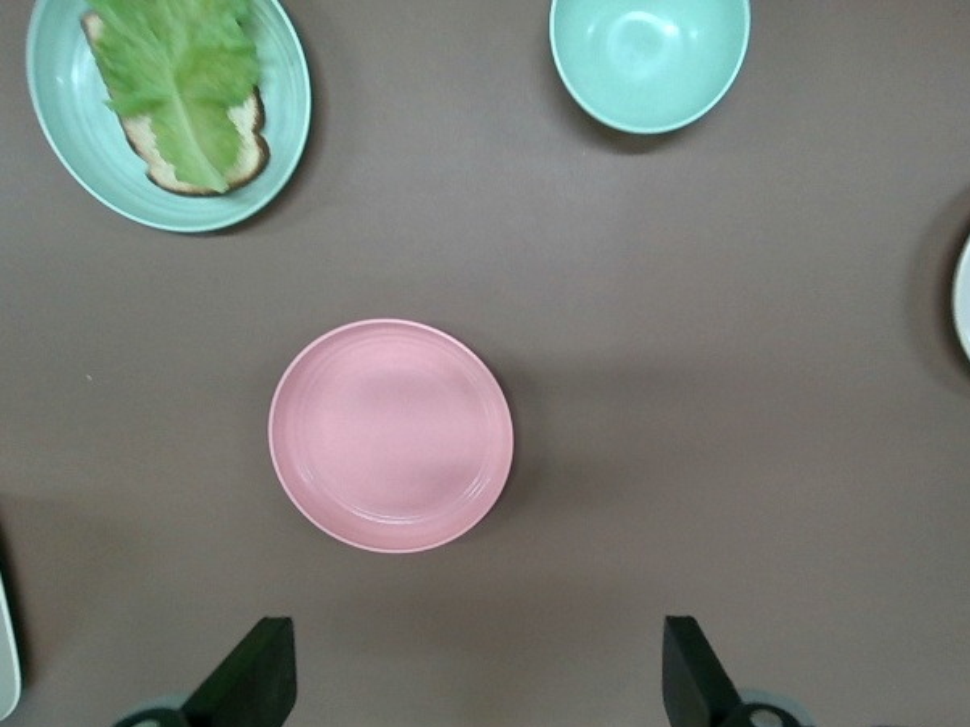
The pink plate at (389, 419) is placed, relative to the green bowl at (646, 65), to the left in this shot.
The pink plate at (389, 419) is the target; the vertical direction the green bowl at (646, 65) needs to travel in the image is down.
